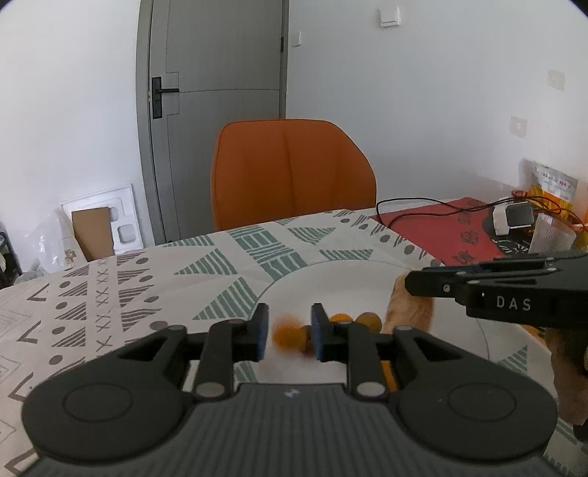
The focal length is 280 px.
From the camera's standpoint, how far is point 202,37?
1.099 meters

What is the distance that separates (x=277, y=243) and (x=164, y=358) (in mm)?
317

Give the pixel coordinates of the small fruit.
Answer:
[288,335]

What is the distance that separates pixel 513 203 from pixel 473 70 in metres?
0.442

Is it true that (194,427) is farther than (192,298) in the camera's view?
No

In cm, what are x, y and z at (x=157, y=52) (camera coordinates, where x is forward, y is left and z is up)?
(102.5, 69.9, 100.6)

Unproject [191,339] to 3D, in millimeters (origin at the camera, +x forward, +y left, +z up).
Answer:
(96, 38, -36)

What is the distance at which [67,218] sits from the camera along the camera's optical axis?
43.73 inches

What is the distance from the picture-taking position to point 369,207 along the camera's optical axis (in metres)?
0.744

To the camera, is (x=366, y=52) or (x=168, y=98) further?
(x=168, y=98)

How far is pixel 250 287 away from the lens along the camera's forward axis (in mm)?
296

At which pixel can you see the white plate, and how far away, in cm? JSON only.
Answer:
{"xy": [330, 279], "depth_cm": 27.4}

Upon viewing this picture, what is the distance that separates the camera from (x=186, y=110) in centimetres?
126.7

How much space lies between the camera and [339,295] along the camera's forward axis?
0.268 metres

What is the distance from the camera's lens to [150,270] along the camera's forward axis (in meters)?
0.316

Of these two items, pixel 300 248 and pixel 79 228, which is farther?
pixel 79 228

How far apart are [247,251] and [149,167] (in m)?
1.251

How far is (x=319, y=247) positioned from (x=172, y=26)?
1.470 m

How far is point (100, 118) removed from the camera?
104.6cm
